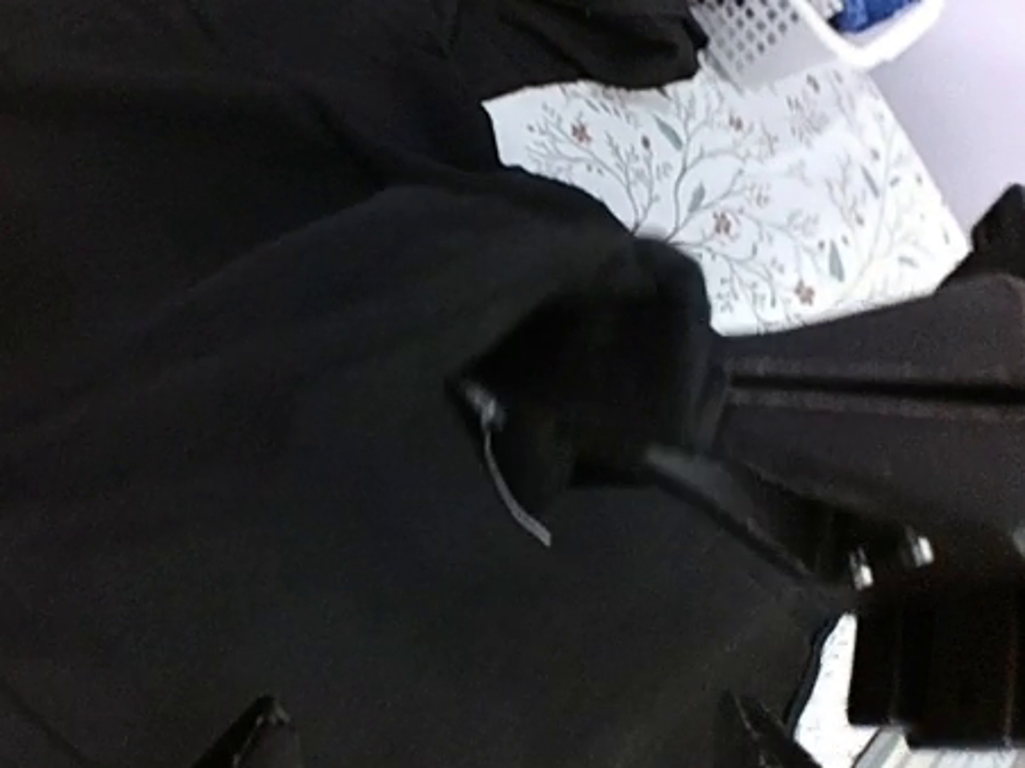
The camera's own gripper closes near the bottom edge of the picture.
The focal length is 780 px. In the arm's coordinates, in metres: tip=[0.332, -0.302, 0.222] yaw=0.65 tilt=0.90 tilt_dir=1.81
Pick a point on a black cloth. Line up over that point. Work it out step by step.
Black cloth: at (164, 235)
Spot straight below the gripper: (260, 651)
Offset right in the picture ≈ -0.056 m
Offset up in the picture ≈ 0.164 m
Picture right, in the arm's axes = (cos(yaw), sin(yaw)) = (cos(0.65), sin(0.65)) = (0.796, 0.605)
Picture up, in the arm's axes = (-sin(yaw), cos(yaw)) = (-0.605, 0.796)
Move = offset right × picture right + offset up × picture up = -0.056 × (0.796, 0.605) + 0.164 × (-0.605, 0.796) = (-0.144, 0.097) m
Goal = tip + move = (0.332, -0.302) + (-0.144, 0.097) = (0.188, -0.205) m
Distance to move = √((-0.144)² + 0.097²) = 0.174 m
Lined up already (within 0.02 m)? 0.174 ≥ 0.02, so no
